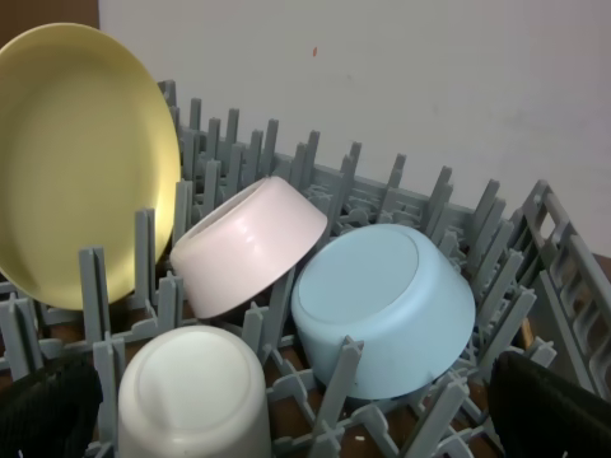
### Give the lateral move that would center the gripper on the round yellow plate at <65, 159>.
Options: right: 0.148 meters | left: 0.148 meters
left: 0.148 meters

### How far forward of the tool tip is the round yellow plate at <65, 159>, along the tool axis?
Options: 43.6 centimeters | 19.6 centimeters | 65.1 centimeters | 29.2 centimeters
19.6 centimeters

